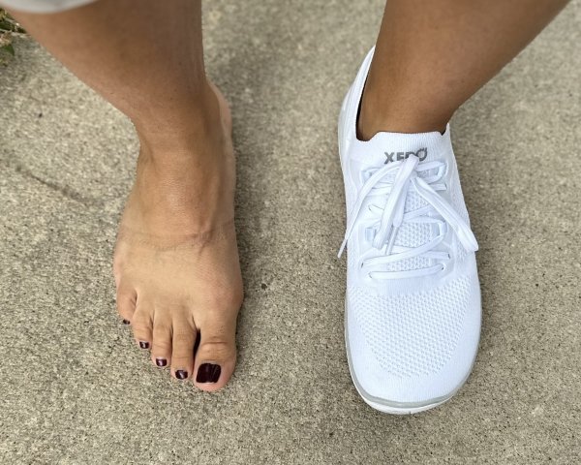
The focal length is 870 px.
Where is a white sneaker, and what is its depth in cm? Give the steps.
Position in the image: (406, 264)
Edge pixels: (371, 52), (420, 410)
Apparent size = sqrt((420 - 371)^2 + (410 - 52)^2) = 361 px
Physical size ≈ 25.0 cm
Distance from the camera = focal length * physical size / apparent size = 870 * 25.0 / 361 = 60.2 cm
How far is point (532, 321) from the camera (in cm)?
64.4
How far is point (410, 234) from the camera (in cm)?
60.3
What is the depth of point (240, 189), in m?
0.683
